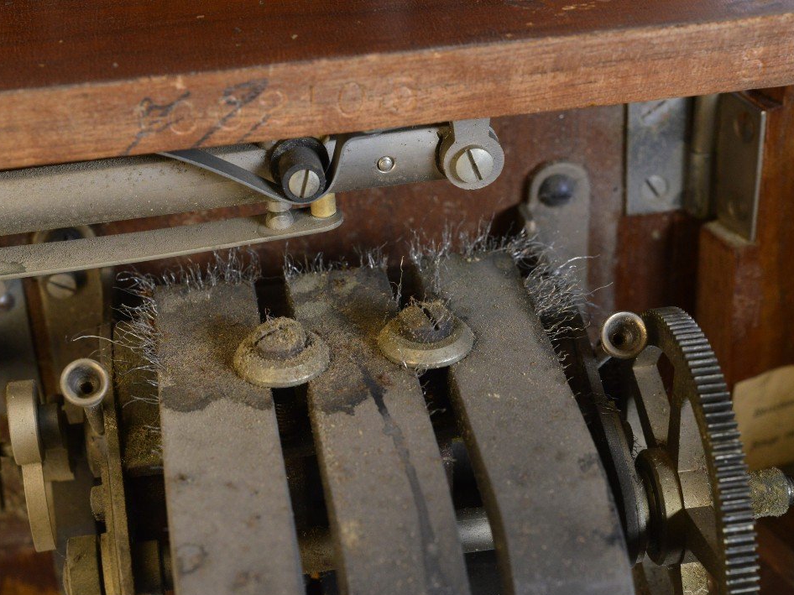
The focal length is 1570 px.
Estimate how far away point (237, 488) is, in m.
0.25
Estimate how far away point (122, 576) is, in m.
0.26
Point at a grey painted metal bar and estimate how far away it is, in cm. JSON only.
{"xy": [91, 250], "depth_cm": 27.1}
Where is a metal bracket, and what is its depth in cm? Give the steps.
Location: (739, 163)
Edge pixels: (739, 235), (740, 94)
Size in the image = sqrt((740 - 739)^2 + (235 - 94)^2) = 141 px
Real size: about 2.9 cm
Depth = focal length * real size / size in the image = 1570 * 2.9 / 141 = 32.3 cm
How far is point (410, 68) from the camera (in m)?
0.25
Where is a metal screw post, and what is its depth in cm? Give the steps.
Location: (425, 336)
Edge pixels: (377, 337), (473, 336)
Size in the image = sqrt((473 - 377)^2 + (337 - 336)^2) = 96 px
Real size: about 1.6 cm
Depth = focal length * real size / size in the image = 1570 * 1.6 / 96 = 26.2 cm
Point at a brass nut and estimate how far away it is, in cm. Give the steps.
Location: (281, 354)
Edge pixels: (232, 358), (329, 350)
Size in the image = sqrt((329 - 232)^2 + (358 - 350)^2) = 97 px
Real size: about 1.6 cm
Depth = focal length * real size / size in the image = 1570 * 1.6 / 97 = 25.9 cm
